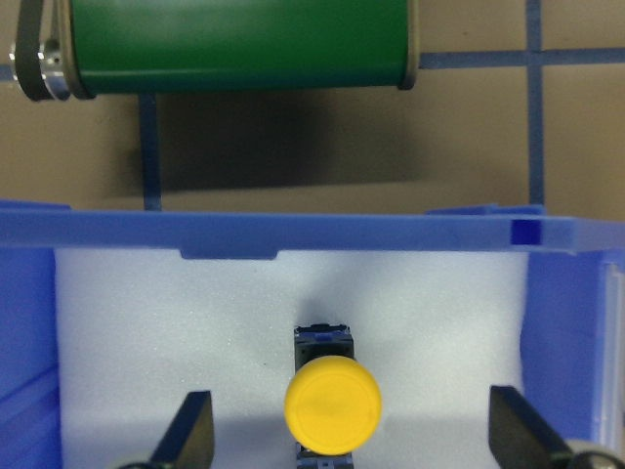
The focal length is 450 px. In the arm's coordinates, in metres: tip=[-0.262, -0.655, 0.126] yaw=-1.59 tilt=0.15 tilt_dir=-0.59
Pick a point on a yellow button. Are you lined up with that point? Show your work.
Yellow button: pixel (333, 401)
Going straight down, the gripper lands at: (337, 372)
Error right in the image ≈ -0.002 m
Error up in the image ≈ -0.012 m
Image right, in the arm's axes = (cos(yaw), sin(yaw)) = (cos(-1.59), sin(-1.59)) = (-0.019, -1.000)
Image up, in the arm's axes = (-sin(yaw), cos(yaw)) = (1.000, -0.019)
Move = error right · image right + error up · image up = -0.002 · (-0.019, -1.000) + (-0.012) · (1.000, -0.019) = (-0.012, 0.002) m
Goal = tip + move = (-0.262, -0.655) + (-0.012, 0.002) = (-0.274, -0.653) m
Length of the move = √((-0.012)² + 0.002²) = 0.012 m
Lined up (within 0.02 m)? 0.012 < 0.02, so yes
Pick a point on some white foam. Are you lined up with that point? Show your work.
White foam: pixel (159, 326)
Going straight down, the gripper lands at: (337, 372)
Error right in the image ≈ -0.092 m
Error up in the image ≈ 0.010 m
Image right, in the arm's axes = (cos(yaw), sin(yaw)) = (cos(-1.59), sin(-1.59)) = (-0.019, -1.000)
Image up, in the arm's axes = (-sin(yaw), cos(yaw)) = (1.000, -0.019)
Move = error right · image right + error up · image up = -0.092 · (-0.019, -1.000) + 0.010 · (1.000, -0.019) = (0.012, 0.092) m
Goal = tip + move = (-0.262, -0.655) + (0.012, 0.092) = (-0.250, -0.563) m
Length of the move = √(0.012² + 0.092²) = 0.093 m
Lined up (within 0.02 m)? 0.093 ≥ 0.02, so no
